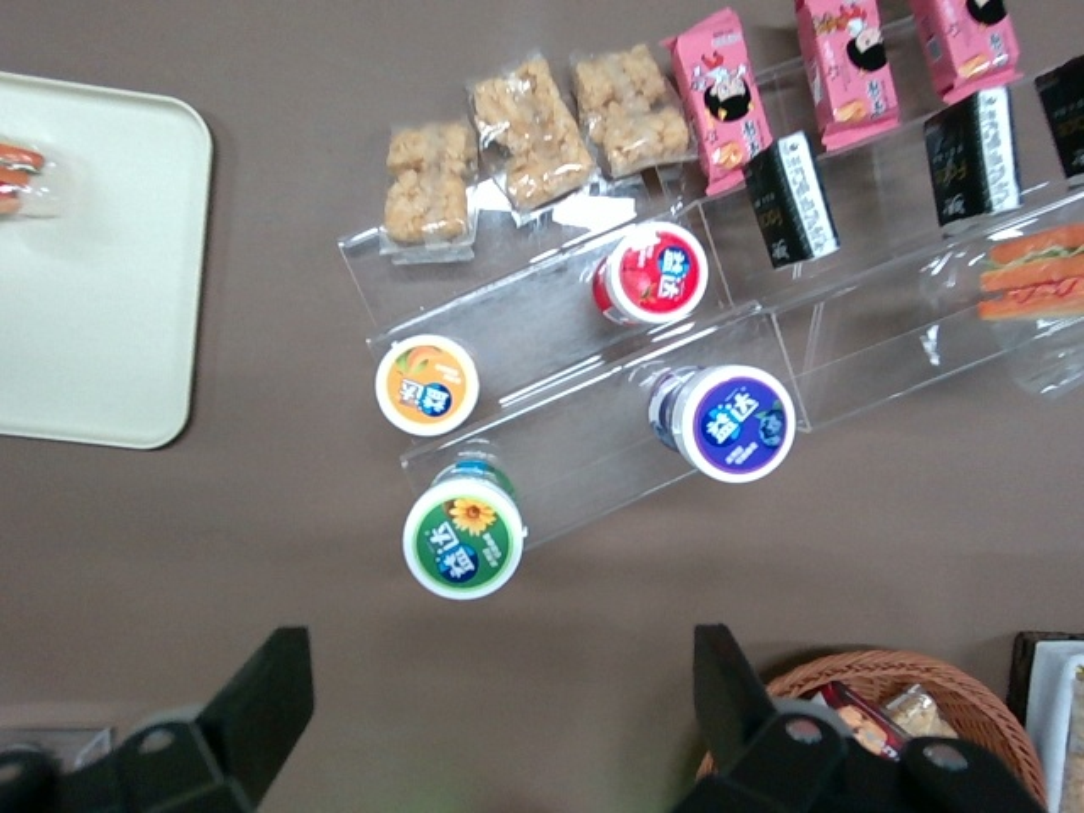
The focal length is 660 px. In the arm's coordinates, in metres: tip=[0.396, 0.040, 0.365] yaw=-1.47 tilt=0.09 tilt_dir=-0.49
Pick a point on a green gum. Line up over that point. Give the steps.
Green gum: pixel (463, 537)
Going straight down, the gripper lands at: (515, 506)
Offset right in the picture ≈ -0.023 m
Offset up in the picture ≈ -0.014 m
Picture right, in the arm's axes = (cos(yaw), sin(yaw)) = (cos(-1.47), sin(-1.47)) = (0.101, -0.995)
Picture up, in the arm's axes = (-sin(yaw), cos(yaw)) = (0.995, 0.101)
Move = offset right × picture right + offset up × picture up = -0.023 × (0.101, -0.995) + (-0.014) × (0.995, 0.101) = (-0.016, 0.021) m
New position = tip + move = (0.396, 0.040) + (-0.016, 0.021) = (0.380, 0.061) m
Length of the move = √((-0.016)² + 0.021²) = 0.026 m
Lined up before moving (within 0.02 m)? 0.026 ≥ 0.02, so no
